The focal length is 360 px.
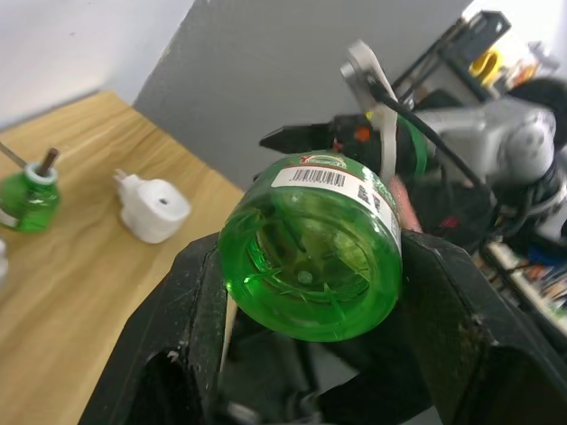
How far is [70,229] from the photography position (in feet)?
1.030

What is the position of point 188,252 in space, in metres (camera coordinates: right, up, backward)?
(-0.023, -0.009, -0.085)

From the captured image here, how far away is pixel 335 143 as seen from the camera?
0.269m

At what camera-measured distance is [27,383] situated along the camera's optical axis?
0.219 meters

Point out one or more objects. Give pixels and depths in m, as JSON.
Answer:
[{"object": "green bottle", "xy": [311, 258], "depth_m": 0.090}]

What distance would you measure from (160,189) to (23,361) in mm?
194

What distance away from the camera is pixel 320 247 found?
8.8 centimetres

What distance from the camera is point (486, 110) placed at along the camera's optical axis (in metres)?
0.295

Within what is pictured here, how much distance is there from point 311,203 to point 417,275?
0.029 metres

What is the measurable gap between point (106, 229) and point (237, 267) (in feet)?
0.965

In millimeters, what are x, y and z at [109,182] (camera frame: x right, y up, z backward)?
(-190, 33, -387)

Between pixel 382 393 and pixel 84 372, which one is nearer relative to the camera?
pixel 84 372

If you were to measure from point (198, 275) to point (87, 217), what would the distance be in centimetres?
31.1

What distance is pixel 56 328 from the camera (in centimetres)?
25.0

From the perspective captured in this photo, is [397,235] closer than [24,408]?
Yes

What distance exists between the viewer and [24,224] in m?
0.280

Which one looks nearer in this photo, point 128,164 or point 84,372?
point 84,372

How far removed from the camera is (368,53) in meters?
0.230
